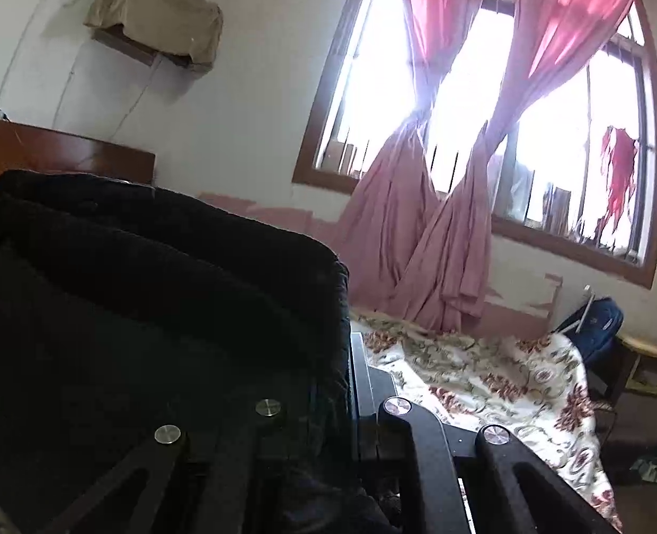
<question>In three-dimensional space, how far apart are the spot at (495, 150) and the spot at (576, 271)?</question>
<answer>As the crow flies, the spot at (495, 150) to the spot at (576, 271) is 24.6 in.</answer>
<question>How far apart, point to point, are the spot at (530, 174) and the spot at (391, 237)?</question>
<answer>The vector from the spot at (530, 174) to the spot at (391, 237) has a length of 27.3 in.</answer>
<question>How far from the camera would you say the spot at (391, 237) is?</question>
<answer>The camera is separated from the spot at (391, 237) by 49.4 in.</answer>
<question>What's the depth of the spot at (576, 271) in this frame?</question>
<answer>The camera sees the spot at (576, 271) at a depth of 42.9 in.</answer>
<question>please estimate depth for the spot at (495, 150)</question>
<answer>From the lens, the spot at (495, 150) is about 46.3 in away.</answer>
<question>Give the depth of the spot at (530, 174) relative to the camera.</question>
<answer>The distance between the lens and the spot at (530, 174) is 46.2 in.</answer>
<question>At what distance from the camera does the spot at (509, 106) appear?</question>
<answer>From the look of it, the spot at (509, 106) is 42.7 in from the camera.</answer>
